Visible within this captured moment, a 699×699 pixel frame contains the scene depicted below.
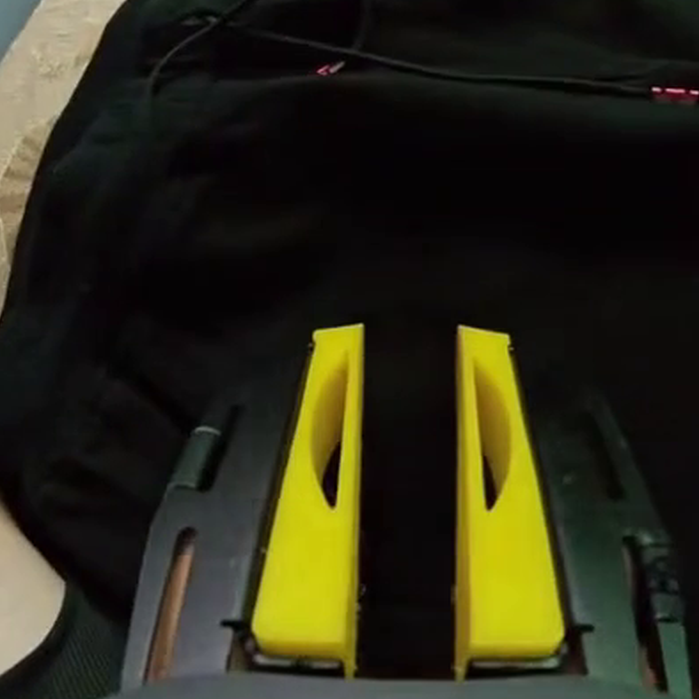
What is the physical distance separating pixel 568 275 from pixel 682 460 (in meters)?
0.08

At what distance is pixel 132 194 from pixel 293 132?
72mm

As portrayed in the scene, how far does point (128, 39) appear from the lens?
237 mm

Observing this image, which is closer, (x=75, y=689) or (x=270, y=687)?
(x=270, y=687)

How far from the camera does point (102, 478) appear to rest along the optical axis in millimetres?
177

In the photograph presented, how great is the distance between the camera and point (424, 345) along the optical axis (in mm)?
181

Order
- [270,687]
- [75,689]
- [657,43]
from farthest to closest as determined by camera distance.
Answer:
[657,43] → [75,689] → [270,687]

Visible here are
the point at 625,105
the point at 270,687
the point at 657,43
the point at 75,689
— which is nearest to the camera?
the point at 270,687

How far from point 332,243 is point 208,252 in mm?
50

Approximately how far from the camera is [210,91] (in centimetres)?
20.7

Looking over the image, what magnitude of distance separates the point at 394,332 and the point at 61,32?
30.3 cm

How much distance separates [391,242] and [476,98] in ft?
0.22

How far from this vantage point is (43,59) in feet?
0.85

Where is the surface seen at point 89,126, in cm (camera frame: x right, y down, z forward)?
(-13.1, -10.9, 21.7)

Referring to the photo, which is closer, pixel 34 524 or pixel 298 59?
pixel 34 524

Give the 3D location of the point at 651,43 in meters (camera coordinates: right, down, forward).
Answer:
(0.164, -0.171, 0.211)

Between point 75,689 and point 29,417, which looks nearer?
point 75,689

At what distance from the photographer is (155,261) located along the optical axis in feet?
0.63

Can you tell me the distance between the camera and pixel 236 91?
0.20m

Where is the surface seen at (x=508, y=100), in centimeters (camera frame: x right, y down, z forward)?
(6.1, -9.9, 17.6)

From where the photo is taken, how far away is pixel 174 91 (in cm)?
21.0

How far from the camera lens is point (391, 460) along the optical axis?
172 millimetres

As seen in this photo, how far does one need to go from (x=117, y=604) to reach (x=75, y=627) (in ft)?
0.07
